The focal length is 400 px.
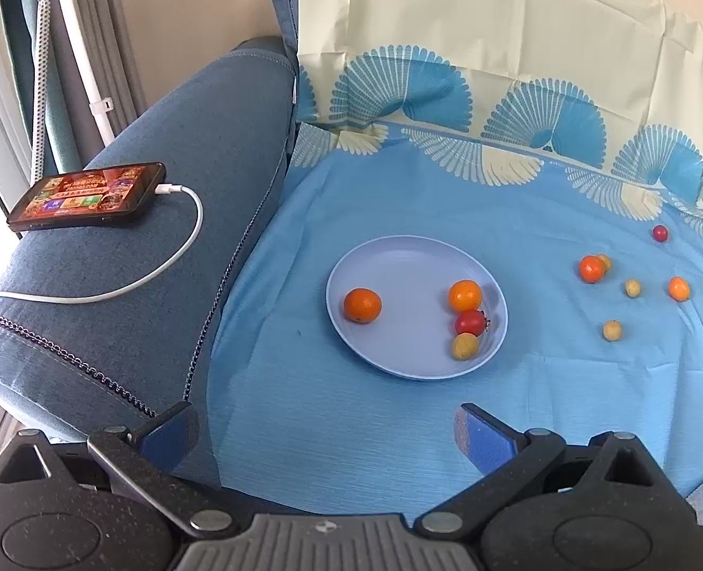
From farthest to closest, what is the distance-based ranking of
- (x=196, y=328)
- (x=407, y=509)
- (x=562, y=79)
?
(x=562, y=79), (x=196, y=328), (x=407, y=509)

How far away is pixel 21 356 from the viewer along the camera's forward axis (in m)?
0.183

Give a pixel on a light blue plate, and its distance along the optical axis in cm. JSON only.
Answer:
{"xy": [393, 264], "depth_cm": 45.3}

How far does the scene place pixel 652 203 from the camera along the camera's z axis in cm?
59.5

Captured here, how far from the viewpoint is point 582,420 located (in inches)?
13.13

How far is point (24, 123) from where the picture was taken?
1.901ft

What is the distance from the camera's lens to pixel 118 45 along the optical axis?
2.277ft

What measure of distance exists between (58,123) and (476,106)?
80.6 cm

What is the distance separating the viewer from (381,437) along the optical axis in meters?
0.322

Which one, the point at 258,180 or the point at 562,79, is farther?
the point at 562,79

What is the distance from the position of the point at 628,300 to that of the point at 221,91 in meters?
0.626

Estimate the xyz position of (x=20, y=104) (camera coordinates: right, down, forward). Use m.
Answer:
(-0.685, -0.405, 0.540)

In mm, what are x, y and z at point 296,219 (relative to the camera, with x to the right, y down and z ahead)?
(-70, -86, 499)

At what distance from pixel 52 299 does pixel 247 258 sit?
0.843ft

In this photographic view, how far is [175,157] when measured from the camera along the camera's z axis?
0.351 metres

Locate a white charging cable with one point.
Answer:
(192, 238)

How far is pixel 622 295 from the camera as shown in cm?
45.0

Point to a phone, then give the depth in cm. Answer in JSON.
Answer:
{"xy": [86, 197], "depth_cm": 27.4}

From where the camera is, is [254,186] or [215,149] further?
[254,186]

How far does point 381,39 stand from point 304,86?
15.7 centimetres
